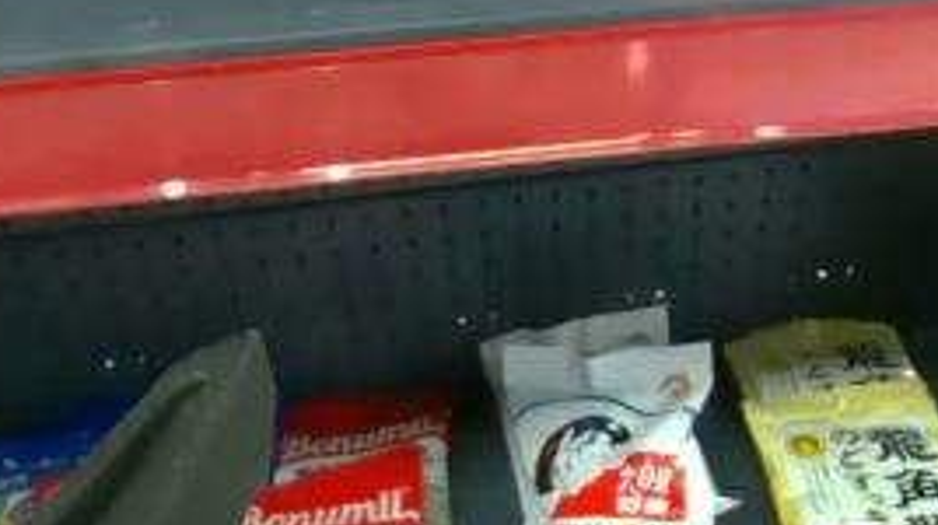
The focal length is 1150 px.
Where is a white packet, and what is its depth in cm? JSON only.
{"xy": [600, 411], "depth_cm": 76.3}
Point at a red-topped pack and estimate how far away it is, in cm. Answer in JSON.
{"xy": [344, 428], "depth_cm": 82.3}
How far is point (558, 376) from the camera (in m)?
0.783
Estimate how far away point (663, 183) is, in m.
0.818
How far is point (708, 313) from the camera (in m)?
0.899
